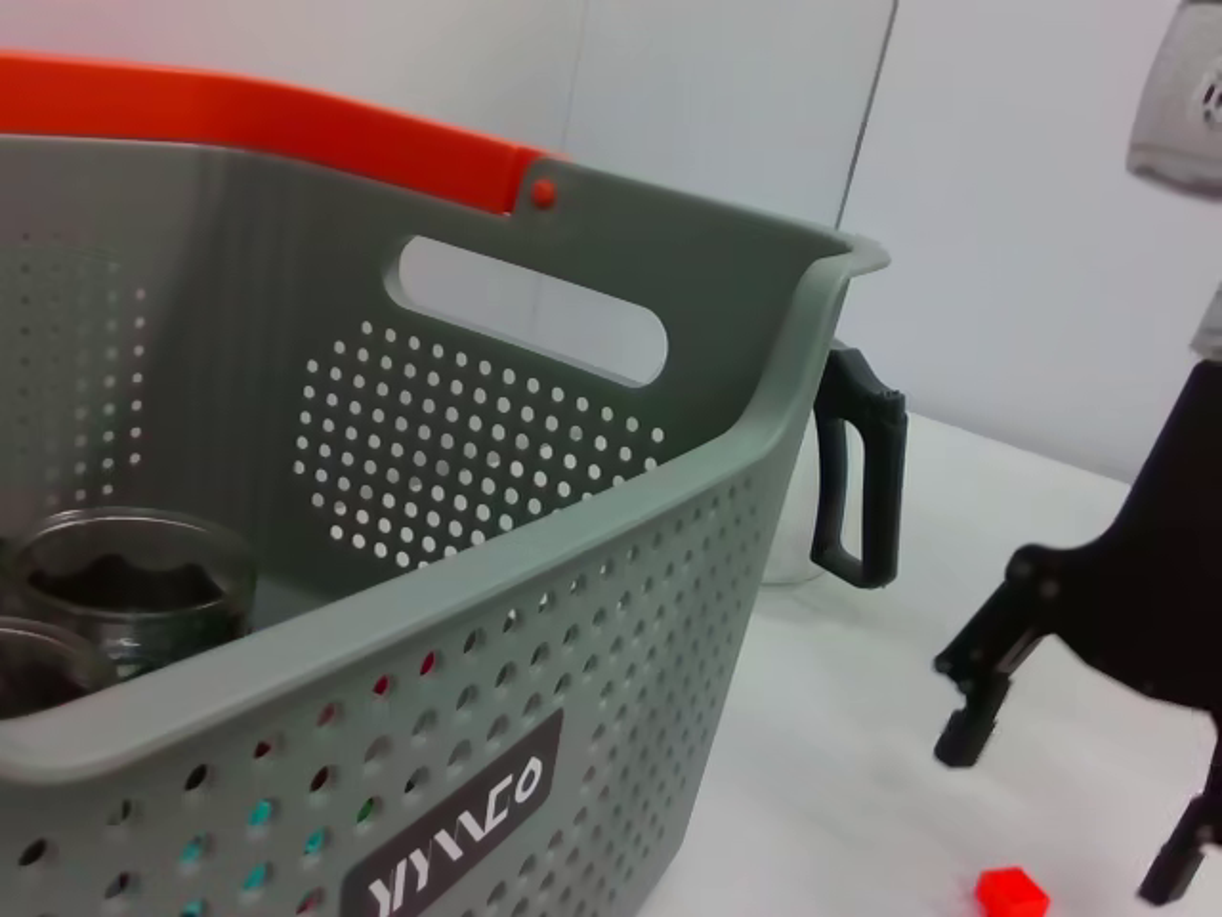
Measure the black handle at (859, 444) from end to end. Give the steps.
Actual span ≈ 10.4 cm
Endpoints: (857, 585), (861, 356)
Span in the image = √((861 - 857)² + (585 - 356)²) = 229 px
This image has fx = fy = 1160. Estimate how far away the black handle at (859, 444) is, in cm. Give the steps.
Depth = focal length × actual span / span in the image = 1160 × 10.4 / 229 = 52.7 cm
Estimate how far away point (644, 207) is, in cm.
36.0
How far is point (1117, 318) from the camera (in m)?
0.838
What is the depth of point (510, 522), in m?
0.410
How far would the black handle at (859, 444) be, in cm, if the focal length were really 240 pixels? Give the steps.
Depth = focal length × actual span / span in the image = 240 × 10.4 / 229 = 10.9 cm
